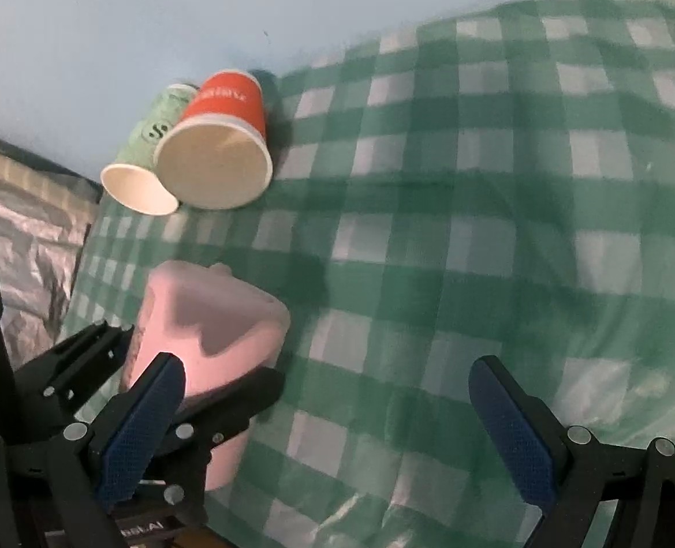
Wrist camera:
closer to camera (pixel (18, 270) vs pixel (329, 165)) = pixel (329, 165)
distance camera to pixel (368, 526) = 15.2 centimeters
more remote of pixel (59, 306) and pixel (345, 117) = pixel (59, 306)
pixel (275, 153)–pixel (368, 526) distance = 27.0 centimeters
